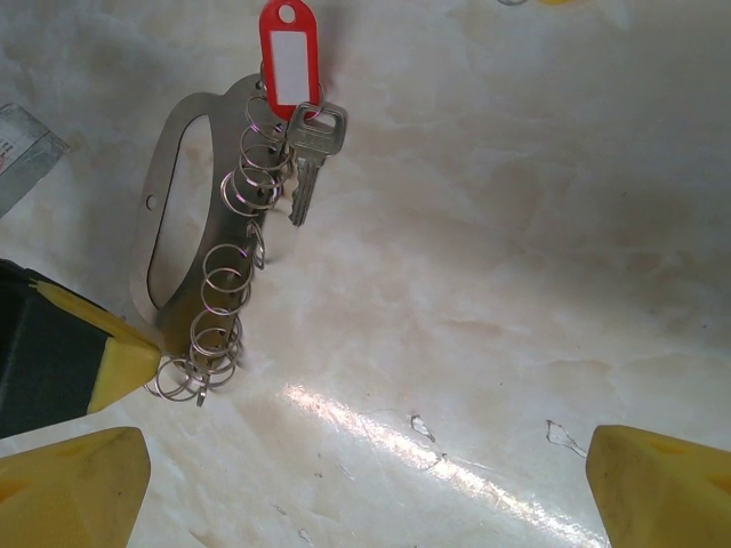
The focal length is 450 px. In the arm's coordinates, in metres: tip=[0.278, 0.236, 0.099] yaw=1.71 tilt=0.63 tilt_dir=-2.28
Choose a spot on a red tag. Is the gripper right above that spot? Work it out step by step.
Red tag: at (288, 55)
Going straight down, the gripper lands at: (467, 370)
Gap right in the image: about -0.062 m
Gap up in the image: about 0.124 m
Image right, in the arm's axes = (cos(yaw), sin(yaw)) = (cos(1.71), sin(1.71)) = (-0.139, 0.990)
Image up, in the arm's axes = (-sin(yaw), cos(yaw)) = (-0.990, -0.139)
Move = gap right * image right + gap up * image up = -0.062 * (-0.139, 0.990) + 0.124 * (-0.990, -0.139) = (-0.114, -0.079) m
Goal = tip + move = (0.278, 0.236) + (-0.114, -0.079) = (0.164, 0.157) m
Distance to move = sqrt((-0.114)^2 + (-0.079)^2) = 0.139 m
Lined up (within 0.02 m)? 0.139 >= 0.02, so no
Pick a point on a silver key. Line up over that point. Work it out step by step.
Silver key: at (310, 150)
Going straight down, the gripper lands at: (467, 370)
Gap right in the image: about -0.066 m
Gap up in the image: about 0.092 m
Image right, in the arm's axes = (cos(yaw), sin(yaw)) = (cos(1.71), sin(1.71)) = (-0.139, 0.990)
Image up, in the arm's axes = (-sin(yaw), cos(yaw)) = (-0.990, -0.139)
Move = gap right * image right + gap up * image up = -0.066 * (-0.139, 0.990) + 0.092 * (-0.990, -0.139) = (-0.082, -0.078) m
Goal = tip + move = (0.278, 0.236) + (-0.082, -0.078) = (0.196, 0.158) m
Distance to move = sqrt((-0.082)^2 + (-0.078)^2) = 0.113 m
Lined up to begin with (within 0.02 m)? 0.113 >= 0.02, so no
